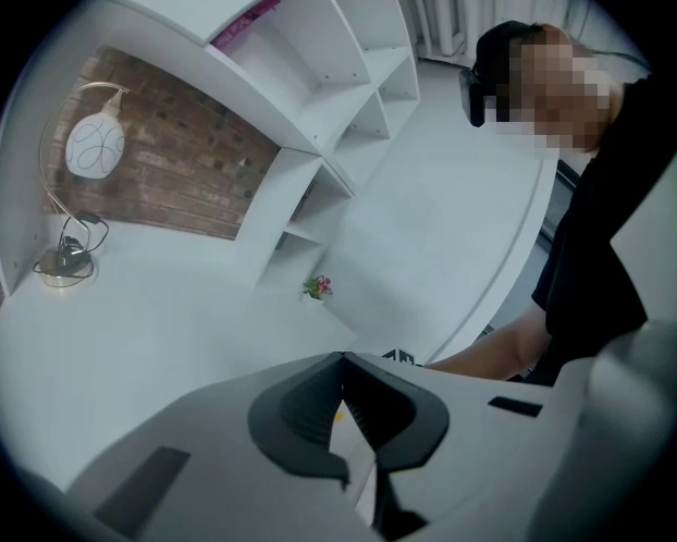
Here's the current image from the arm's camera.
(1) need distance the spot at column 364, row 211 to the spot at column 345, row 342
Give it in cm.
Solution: approximately 68.4 cm
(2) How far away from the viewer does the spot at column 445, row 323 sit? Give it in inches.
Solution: approximately 27.3 in
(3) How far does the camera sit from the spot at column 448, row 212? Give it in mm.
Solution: approximately 697 mm
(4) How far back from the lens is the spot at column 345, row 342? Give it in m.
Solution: approximately 0.606 m
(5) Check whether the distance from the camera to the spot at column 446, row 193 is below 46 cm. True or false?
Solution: false
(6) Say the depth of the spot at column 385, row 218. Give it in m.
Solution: approximately 0.832 m
